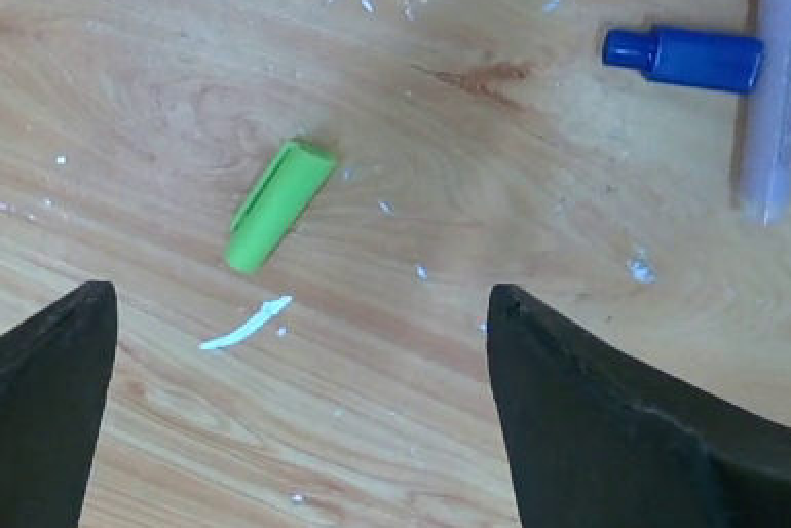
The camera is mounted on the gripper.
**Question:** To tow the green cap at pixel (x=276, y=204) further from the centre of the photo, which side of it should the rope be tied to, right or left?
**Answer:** Left.

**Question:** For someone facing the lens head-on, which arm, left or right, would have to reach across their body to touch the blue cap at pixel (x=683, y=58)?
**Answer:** Right.

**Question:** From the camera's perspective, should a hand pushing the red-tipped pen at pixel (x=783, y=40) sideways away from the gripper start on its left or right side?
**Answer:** Left.

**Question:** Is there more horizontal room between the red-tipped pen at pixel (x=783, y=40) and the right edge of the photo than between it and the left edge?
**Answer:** No.

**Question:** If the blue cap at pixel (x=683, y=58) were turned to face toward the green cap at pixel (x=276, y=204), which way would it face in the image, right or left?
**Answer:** Left.

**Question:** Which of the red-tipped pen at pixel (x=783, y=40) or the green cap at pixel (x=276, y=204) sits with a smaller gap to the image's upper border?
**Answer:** The red-tipped pen.

